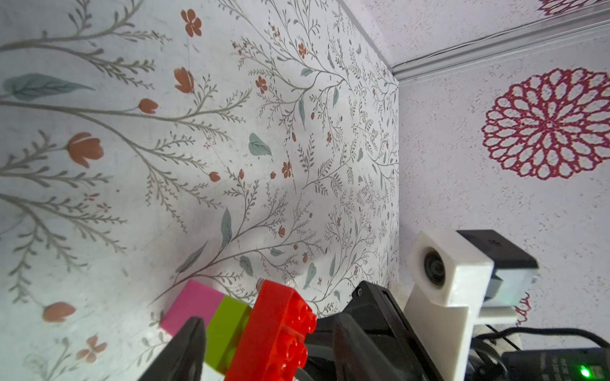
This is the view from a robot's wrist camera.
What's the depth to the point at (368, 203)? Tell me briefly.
Looks like 0.456 meters.
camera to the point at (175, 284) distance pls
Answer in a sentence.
It's roughly 0.145 meters from the lens.
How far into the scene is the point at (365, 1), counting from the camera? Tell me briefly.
Estimated at 0.433 meters.
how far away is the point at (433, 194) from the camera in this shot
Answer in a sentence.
The point at (433, 194) sits about 0.679 meters away.
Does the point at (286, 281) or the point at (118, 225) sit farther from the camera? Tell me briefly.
Probably the point at (286, 281).
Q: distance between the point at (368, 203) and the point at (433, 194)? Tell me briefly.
approx 0.313 meters
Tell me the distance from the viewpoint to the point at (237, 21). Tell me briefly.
Roughly 0.192 meters from the viewpoint.
